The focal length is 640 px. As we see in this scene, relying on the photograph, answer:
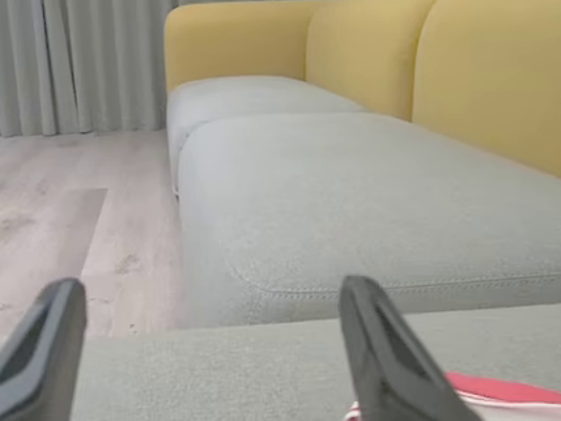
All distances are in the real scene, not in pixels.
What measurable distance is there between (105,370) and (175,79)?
254.7 cm

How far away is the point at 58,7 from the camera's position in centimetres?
342.7

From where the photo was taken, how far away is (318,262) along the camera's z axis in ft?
2.178

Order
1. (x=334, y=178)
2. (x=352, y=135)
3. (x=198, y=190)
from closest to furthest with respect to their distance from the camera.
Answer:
(x=334, y=178) → (x=198, y=190) → (x=352, y=135)

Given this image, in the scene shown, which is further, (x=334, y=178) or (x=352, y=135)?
(x=352, y=135)

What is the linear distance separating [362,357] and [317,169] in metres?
0.880

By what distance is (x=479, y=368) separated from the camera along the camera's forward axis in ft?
1.277

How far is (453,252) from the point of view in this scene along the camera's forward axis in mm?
681

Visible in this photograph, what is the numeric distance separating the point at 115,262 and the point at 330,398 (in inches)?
53.05

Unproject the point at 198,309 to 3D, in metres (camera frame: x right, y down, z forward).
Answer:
(-0.102, 0.122, 0.776)

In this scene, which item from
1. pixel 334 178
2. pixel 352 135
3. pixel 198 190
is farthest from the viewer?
pixel 352 135

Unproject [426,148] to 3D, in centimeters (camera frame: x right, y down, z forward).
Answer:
(25.0, -10.6, 114.2)

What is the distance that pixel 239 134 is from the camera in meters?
1.313

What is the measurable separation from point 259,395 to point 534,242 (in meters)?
0.450

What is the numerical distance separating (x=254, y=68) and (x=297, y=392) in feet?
8.401

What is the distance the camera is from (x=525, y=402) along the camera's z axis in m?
0.305

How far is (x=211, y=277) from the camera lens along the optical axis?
0.746 m

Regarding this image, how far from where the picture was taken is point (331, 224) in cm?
74.3

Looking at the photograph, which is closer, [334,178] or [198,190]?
[334,178]

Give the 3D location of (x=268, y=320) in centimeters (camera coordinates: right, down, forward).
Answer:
(-1.2, 11.0, 62.9)

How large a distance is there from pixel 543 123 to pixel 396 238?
1.821 feet

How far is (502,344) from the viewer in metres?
0.426
